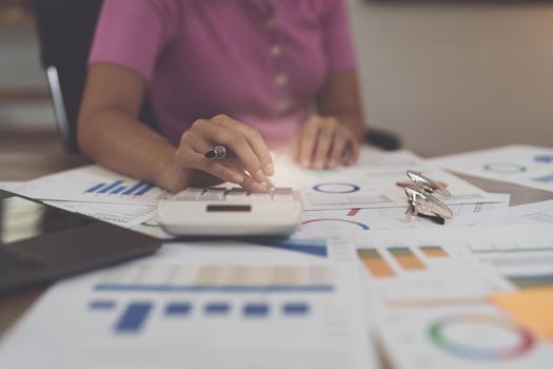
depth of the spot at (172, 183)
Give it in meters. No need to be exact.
Somewhere near 0.97 meters.
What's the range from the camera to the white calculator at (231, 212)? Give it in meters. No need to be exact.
0.79 meters.
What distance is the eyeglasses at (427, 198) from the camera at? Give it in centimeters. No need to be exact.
Approximately 88 centimeters.
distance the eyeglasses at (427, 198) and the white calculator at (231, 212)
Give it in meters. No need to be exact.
~0.22 meters
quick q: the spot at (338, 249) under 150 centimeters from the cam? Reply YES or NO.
YES
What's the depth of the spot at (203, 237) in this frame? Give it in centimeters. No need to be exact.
Close to 78 centimeters.
